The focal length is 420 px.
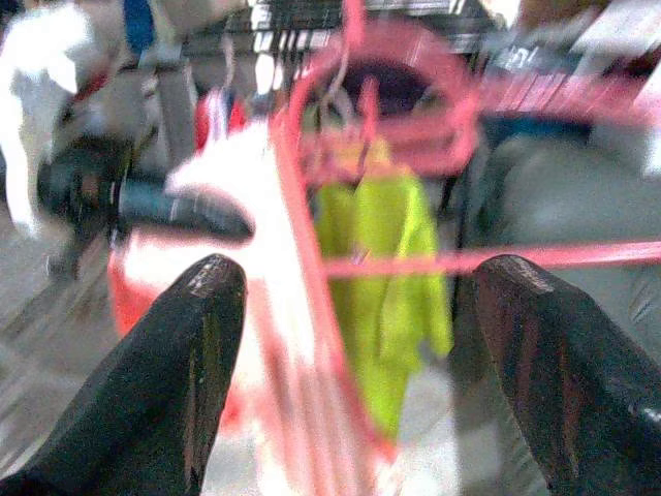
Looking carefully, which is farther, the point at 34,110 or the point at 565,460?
the point at 34,110

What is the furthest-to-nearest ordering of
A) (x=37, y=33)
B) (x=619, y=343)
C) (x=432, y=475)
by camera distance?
1. (x=432, y=475)
2. (x=37, y=33)
3. (x=619, y=343)

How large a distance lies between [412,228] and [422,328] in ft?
0.50

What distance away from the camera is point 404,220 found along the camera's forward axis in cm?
50.7

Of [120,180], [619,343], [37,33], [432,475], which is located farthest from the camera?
[432,475]

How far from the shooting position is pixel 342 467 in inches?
11.25

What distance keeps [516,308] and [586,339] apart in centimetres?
1.6

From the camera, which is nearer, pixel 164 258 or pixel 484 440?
pixel 164 258

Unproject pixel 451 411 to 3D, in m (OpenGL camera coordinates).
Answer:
(0.287, -0.392, -0.965)

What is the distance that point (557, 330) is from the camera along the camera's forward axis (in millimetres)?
68

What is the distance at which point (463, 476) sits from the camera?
2.766 ft

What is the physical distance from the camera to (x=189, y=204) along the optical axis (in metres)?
0.22

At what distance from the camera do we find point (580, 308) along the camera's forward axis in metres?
0.07

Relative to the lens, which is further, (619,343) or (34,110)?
(34,110)

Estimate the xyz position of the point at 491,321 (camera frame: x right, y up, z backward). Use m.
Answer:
(0.037, -0.018, -0.094)

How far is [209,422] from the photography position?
0.08 meters

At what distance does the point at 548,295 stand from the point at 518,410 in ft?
0.08

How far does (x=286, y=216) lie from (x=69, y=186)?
10.7 centimetres

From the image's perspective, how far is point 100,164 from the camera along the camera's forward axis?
0.21m

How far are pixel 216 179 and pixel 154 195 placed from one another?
0.03m

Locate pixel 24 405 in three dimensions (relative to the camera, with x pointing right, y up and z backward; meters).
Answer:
(-0.769, -0.408, -1.046)

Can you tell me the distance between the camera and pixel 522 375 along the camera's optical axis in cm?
7.9

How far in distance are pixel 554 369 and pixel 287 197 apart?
0.521 ft
